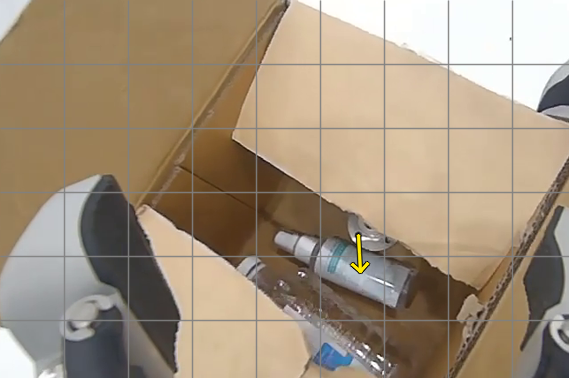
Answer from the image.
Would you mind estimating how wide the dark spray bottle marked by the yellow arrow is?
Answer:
roughly 4.1 centimetres
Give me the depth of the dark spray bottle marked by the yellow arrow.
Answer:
It's 38.0 centimetres away.
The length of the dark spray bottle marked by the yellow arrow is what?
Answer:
Somewhere around 14.1 centimetres.
